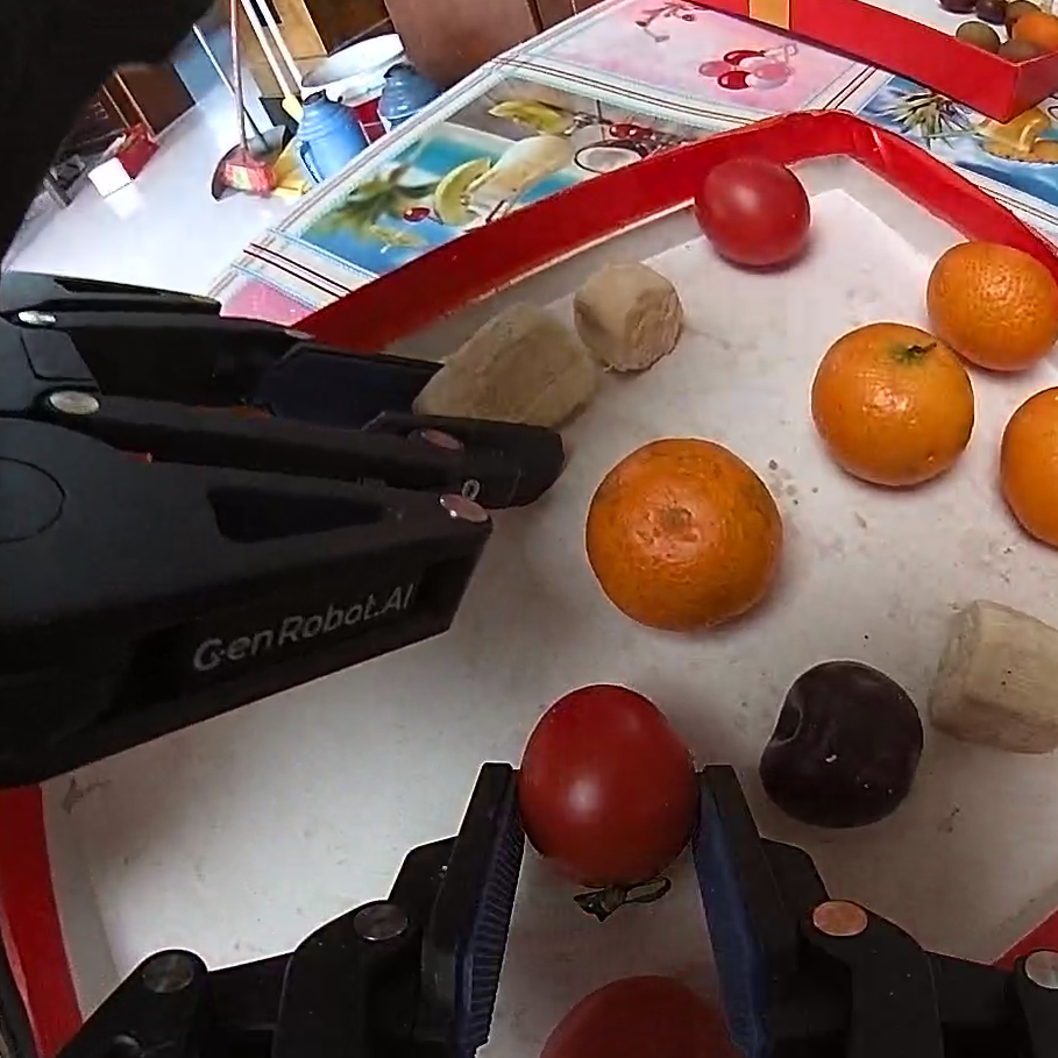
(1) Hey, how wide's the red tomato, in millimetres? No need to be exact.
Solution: roughly 28 millimeters
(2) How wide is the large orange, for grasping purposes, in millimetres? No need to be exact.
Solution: roughly 36 millimeters
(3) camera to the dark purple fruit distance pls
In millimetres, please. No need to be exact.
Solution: roughly 109 millimeters
